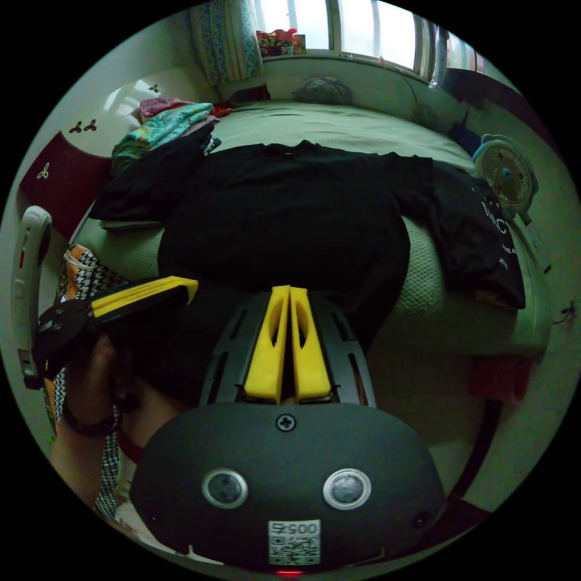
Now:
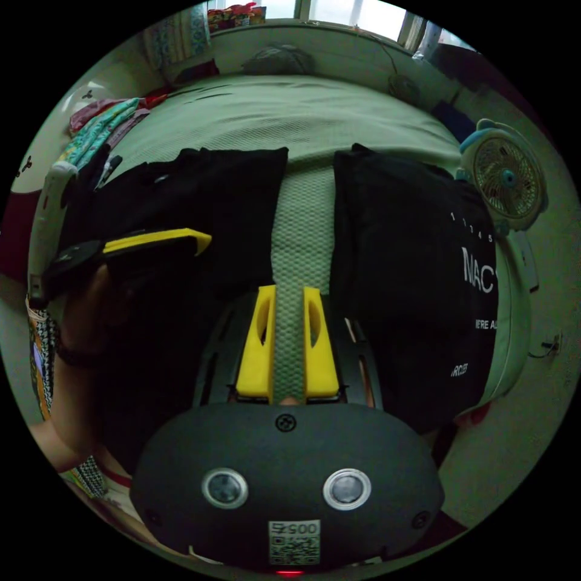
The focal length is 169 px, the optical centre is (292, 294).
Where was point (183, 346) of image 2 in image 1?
[345, 235]
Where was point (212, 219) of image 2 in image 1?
[348, 178]
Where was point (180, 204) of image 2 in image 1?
[319, 167]
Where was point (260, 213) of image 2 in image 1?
[378, 180]
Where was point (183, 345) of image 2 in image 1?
[345, 235]
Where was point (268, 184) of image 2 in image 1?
[376, 168]
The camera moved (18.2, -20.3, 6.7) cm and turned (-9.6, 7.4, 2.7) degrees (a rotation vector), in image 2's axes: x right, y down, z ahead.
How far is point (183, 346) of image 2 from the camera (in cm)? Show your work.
Same point in image 1: (345, 235)
Lens distortion: too large to triangulate
Estimated depth ≈ 17.7 cm
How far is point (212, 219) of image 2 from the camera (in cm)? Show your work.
Same point in image 1: (348, 178)
Lens distortion: too large to triangulate
Estimated depth ≈ 20.6 cm
